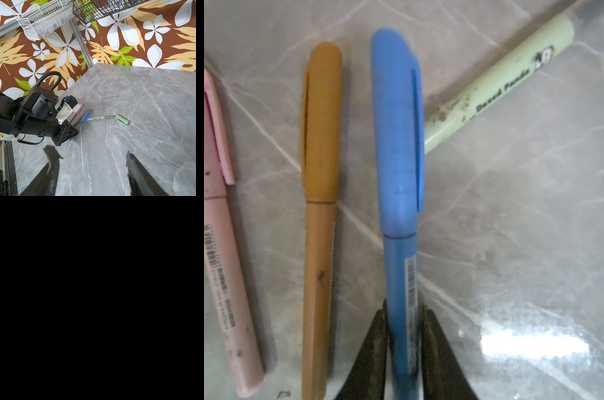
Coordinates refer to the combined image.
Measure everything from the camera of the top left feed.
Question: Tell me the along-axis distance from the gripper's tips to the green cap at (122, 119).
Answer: 0.249 m

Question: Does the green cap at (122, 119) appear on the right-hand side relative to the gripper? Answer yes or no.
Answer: yes

